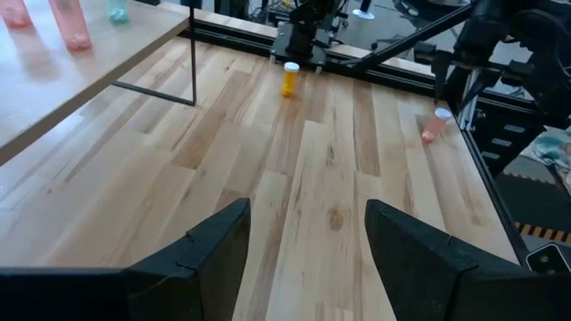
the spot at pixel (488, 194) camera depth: 45.8 cm
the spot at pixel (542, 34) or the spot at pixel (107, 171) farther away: the spot at pixel (542, 34)
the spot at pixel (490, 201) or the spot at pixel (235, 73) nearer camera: the spot at pixel (490, 201)
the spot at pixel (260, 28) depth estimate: 75.9 cm
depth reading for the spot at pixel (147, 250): 30.6 cm
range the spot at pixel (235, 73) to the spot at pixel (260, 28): 24.8 cm
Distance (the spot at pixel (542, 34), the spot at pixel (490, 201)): 27.6 cm
